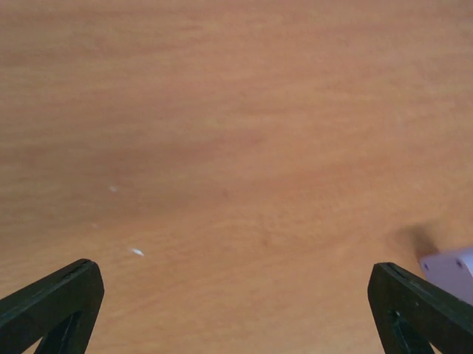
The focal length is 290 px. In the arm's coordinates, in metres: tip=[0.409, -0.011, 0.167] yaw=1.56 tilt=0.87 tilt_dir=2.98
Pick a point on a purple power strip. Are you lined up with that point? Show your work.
Purple power strip: at (448, 269)
Going straight down, the gripper lands at: (203, 289)
Gap right in the picture: about 0.208 m
Gap up in the picture: about 0.017 m
Picture right, in the arm's axes = (cos(yaw), sin(yaw)) = (cos(1.56), sin(1.56)) = (0.011, 1.000)
Picture up, in the arm's axes = (-sin(yaw), cos(yaw)) = (-1.000, 0.011)
Move = gap right * picture right + gap up * picture up = 0.208 * (0.011, 1.000) + 0.017 * (-1.000, 0.011) = (-0.015, 0.208) m
Goal = tip + move = (0.409, -0.011) + (-0.015, 0.208) = (0.394, 0.197) m
Distance to move = sqrt((-0.015)^2 + 0.208^2) = 0.209 m
Lined up (within 0.02 m)? 0.209 >= 0.02, so no
